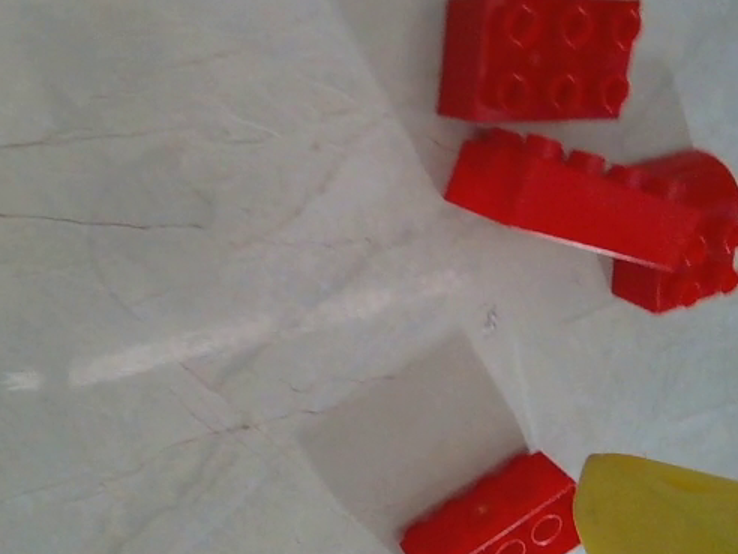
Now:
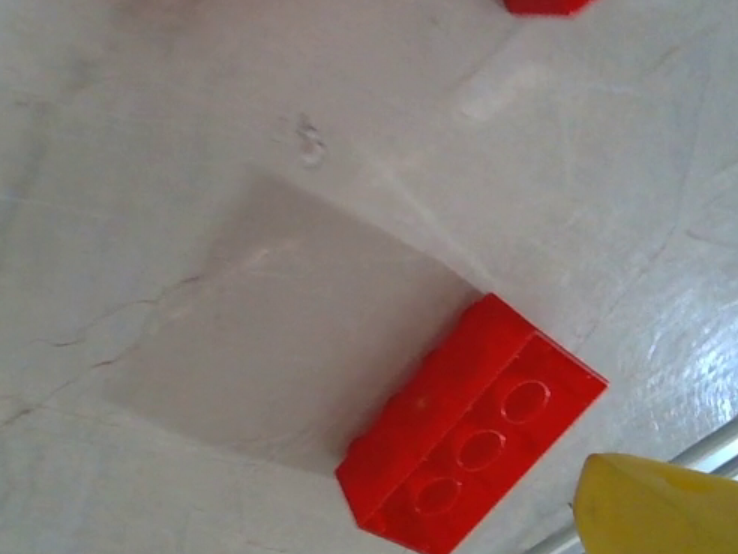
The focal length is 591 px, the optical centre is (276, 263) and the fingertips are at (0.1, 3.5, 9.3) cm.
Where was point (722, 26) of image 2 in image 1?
[699, 342]
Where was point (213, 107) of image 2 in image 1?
[457, 282]
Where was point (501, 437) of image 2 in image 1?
[524, 550]
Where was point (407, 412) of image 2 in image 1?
[468, 513]
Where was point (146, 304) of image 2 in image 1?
[356, 382]
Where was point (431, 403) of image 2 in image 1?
[490, 511]
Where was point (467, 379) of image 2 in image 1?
[521, 502]
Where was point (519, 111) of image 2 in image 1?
[593, 346]
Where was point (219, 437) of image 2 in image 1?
[342, 491]
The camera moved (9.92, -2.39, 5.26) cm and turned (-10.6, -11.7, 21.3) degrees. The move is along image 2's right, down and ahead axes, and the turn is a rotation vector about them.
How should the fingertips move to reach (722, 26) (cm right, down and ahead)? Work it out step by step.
In image 1: (699, 342)
Lens distortion: small
Corrected for the turn = (699, 342) rotated by (10.6, 11.7, -21.3) degrees = (903, 19)
Disparity in x = 903 − 722 = 181 px
Pixels from centre = 903 − 276 = 627 px
Depth = (focal length × move right − pixels from centre × move ahead) ÷ disparity = (591 × 9.92 − 627 × 5.26) ÷ 181 = (5862.72 − 3298.02) ÷ 181 = 2564.7 ÷ 181 = 14.2 cm
Right of the camera ≈ 10.9 cm
Down from the camera ≈ -5.7 cm
From the fingertips = (right, down, depth) − fingertips = (10.9, -5.7, 14.2) − (0.1, 3.5, 9.3) = (10.8, -9.2, 4.9) cm
Is that point where the fingertips would close? no
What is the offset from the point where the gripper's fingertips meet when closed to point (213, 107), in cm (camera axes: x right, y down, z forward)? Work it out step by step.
In image 1: (457, 282)
Lens distortion: small
Corrected for the turn = (457, 282) rotated by (10.6, 11.7, -21.3) degrees = (576, 72)
Disparity in x = 576 − 213 = 363 px
Pixels from centre = 576 − 276 = 300 px
Depth = (focal length × move right − pixels from centre × move ahead) ÷ disparity = (591 × 9.92 − 300 × 5.26) ÷ 363 = (5862.72 − 1578) ÷ 363 = 4284.72 ÷ 363 = 11.8 cm
Right of the camera = (x − centre x) × depth ÷ focal length = (213 − 276) × 11.8 ÷ 591 = -1.3 cm
Down from the camera = (y − centre y) × depth ÷ focal length = (107 − 263) × 11.8 ÷ 591 = -3.1 cm
From the fingertips = (right, down, depth) − fingertips = (-1.3, -3.1, 11.8) − (0.1, 3.5, 9.3) = (-1.4, -6.6, 2.5) cm
Is that point where the fingertips would close? no
